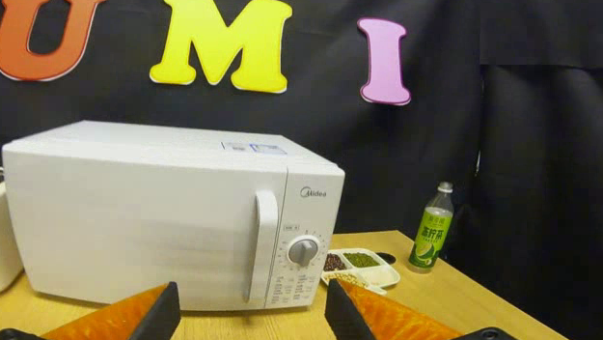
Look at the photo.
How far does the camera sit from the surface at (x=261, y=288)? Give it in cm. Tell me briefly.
The camera is separated from the surface at (x=261, y=288) by 36.1 cm.
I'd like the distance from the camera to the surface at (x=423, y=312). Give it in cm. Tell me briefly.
From the lens, the surface at (x=423, y=312) is about 42.4 cm away.
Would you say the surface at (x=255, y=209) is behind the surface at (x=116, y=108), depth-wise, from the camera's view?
No
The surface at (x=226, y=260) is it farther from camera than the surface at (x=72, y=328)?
Yes
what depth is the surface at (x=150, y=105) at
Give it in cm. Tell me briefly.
From where the picture was taken, the surface at (x=150, y=105) is about 61.7 cm away.
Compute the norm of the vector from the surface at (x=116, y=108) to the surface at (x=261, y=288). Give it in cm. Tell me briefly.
The surface at (x=116, y=108) and the surface at (x=261, y=288) sit about 53.5 cm from each other.
